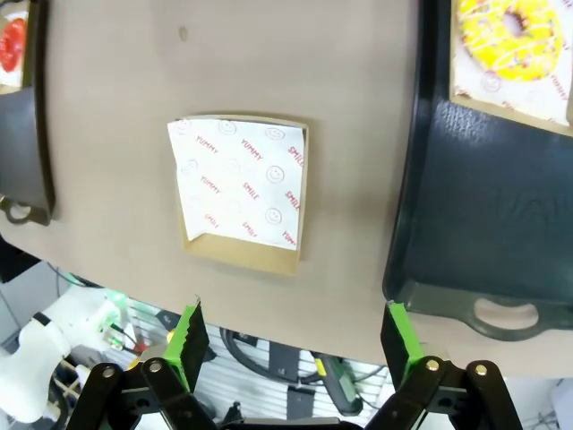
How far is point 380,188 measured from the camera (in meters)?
0.285

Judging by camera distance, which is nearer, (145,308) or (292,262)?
(292,262)

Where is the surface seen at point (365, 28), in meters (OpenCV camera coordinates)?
(0.066, -0.165, 0.235)

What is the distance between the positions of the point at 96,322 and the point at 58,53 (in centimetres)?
57.3

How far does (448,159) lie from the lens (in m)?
0.252

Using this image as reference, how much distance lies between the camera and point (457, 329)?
0.314 metres

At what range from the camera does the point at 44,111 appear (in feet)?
1.212

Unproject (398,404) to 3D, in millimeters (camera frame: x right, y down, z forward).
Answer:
(32, 51, 79)

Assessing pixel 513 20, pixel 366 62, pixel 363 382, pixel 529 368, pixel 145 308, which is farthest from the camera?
pixel 145 308

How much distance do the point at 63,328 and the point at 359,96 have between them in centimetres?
71.5

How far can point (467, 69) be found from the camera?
0.651 feet

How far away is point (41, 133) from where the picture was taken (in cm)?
37.2

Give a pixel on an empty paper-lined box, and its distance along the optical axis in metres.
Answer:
[240, 192], 0.327 metres

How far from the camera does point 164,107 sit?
0.315 meters

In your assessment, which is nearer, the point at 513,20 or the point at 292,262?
the point at 513,20

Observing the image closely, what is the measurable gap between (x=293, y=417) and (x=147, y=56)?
75.0cm

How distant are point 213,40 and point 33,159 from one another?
0.377 meters

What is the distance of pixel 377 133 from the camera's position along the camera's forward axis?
26.8 centimetres
